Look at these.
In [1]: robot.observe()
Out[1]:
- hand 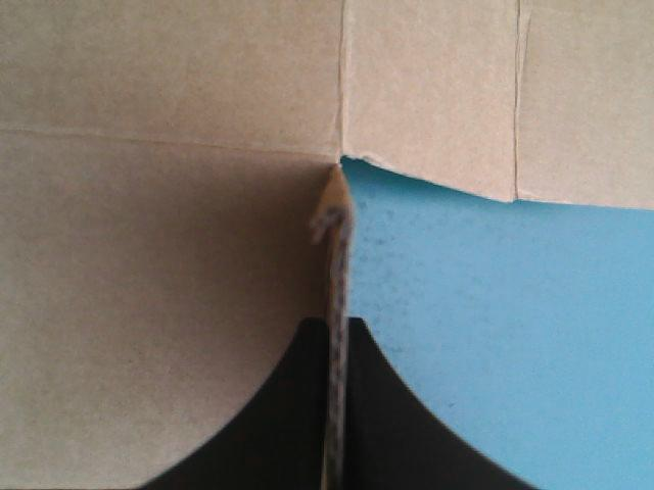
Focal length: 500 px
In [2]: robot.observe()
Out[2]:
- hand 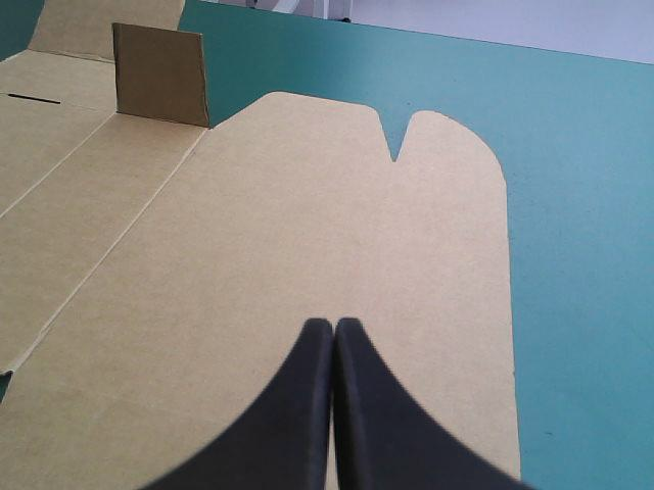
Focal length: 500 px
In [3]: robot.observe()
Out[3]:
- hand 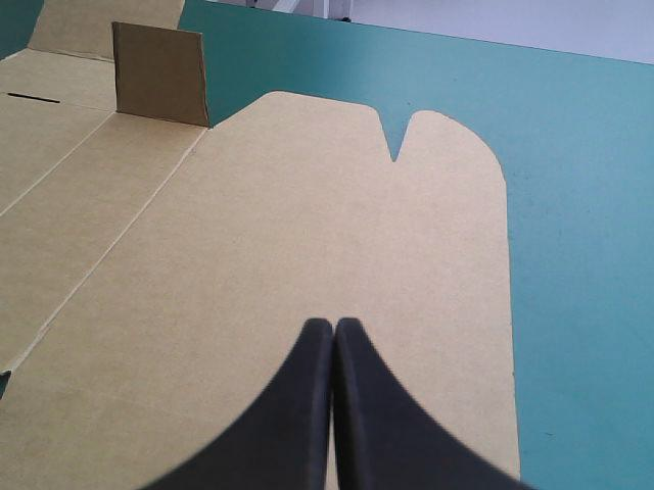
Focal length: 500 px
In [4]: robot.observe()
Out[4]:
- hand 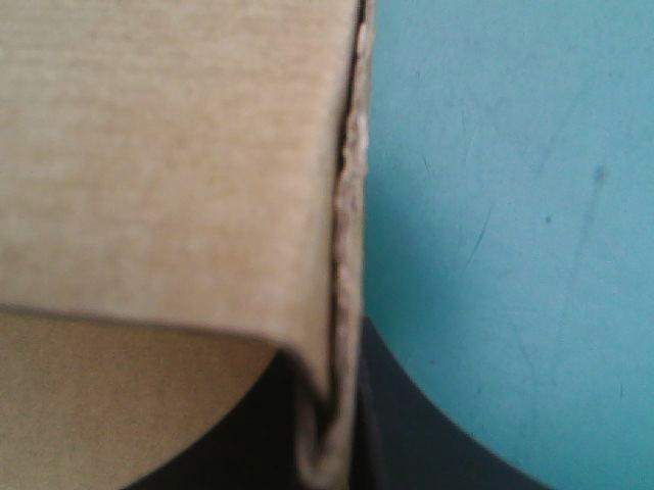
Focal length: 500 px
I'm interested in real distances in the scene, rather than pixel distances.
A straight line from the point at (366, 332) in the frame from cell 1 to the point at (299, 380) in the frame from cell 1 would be 0.025 meters long.
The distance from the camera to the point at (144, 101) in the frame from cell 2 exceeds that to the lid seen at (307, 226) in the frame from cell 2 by 0.101 meters.
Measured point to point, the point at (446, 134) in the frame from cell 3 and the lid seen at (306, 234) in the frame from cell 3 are 0.211 meters apart.
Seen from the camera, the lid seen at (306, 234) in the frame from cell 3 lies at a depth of 0.387 meters.
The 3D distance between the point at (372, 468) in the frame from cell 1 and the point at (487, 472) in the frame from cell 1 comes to 0.014 meters.
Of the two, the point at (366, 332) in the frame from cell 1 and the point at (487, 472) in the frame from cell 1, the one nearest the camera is the point at (487, 472) in the frame from cell 1.
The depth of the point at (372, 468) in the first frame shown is 0.064 meters.
